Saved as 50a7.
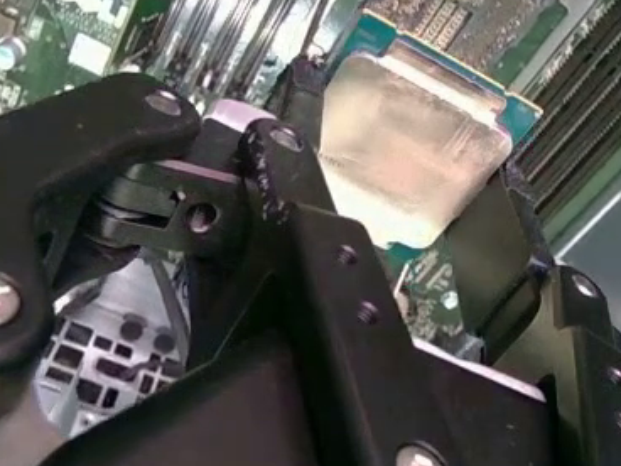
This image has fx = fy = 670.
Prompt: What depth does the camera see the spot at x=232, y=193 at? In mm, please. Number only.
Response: 106

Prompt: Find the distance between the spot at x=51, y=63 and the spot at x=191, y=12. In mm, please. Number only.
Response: 55

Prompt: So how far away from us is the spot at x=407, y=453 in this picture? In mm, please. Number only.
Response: 64

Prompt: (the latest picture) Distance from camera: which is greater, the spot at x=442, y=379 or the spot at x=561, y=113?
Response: spot at x=561, y=113

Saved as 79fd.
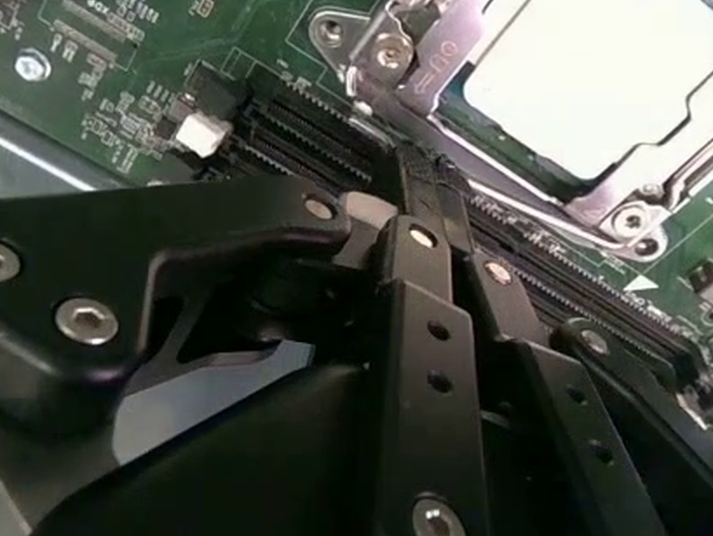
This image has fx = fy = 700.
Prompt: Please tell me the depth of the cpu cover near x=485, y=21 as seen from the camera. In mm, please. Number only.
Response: 134

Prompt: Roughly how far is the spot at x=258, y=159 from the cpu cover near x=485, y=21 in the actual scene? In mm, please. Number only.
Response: 60

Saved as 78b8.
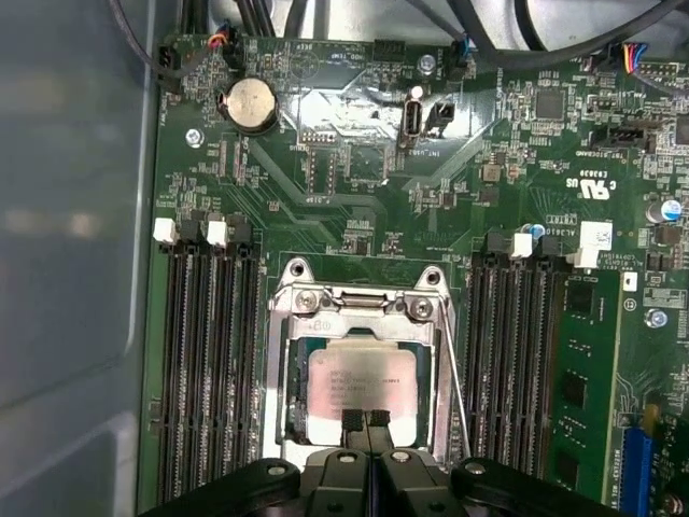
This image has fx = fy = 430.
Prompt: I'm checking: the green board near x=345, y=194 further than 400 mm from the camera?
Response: No.

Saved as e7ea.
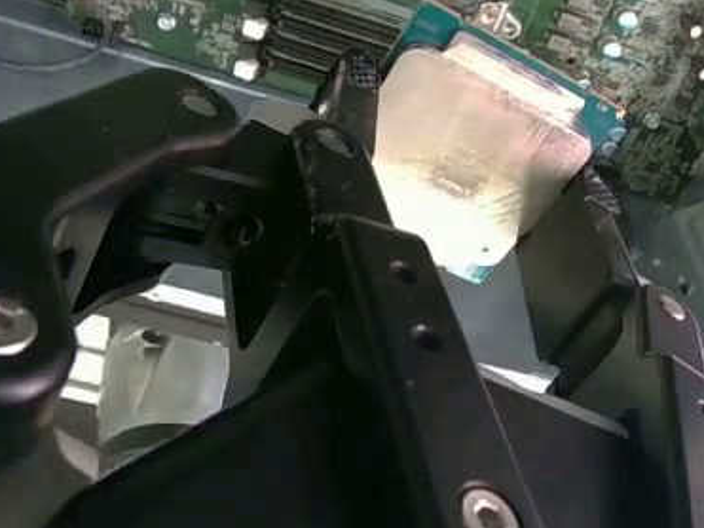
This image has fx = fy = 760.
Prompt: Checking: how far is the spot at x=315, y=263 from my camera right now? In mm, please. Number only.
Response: 93

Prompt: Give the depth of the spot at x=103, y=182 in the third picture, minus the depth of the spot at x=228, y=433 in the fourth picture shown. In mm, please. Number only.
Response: 78

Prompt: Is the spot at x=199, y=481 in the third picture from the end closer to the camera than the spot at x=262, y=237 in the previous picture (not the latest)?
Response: Yes.

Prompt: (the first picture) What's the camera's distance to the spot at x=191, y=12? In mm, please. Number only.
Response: 212

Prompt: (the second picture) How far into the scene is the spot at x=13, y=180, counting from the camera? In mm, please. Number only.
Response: 158

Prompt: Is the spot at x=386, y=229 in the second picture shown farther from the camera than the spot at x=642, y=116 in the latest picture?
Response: No.

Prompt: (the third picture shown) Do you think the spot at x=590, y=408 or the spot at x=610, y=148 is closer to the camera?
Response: spot at x=590, y=408

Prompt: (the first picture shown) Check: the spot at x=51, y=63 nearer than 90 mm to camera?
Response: No.

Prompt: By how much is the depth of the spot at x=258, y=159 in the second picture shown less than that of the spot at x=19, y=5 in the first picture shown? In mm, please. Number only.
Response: 58

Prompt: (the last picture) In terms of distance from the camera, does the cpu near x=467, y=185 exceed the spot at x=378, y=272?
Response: Yes.

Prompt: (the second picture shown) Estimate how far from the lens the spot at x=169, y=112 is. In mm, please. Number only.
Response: 161

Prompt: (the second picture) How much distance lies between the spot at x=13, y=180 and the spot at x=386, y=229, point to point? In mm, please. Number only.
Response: 93

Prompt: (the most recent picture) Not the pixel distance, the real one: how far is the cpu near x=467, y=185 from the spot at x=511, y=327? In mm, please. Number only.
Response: 143

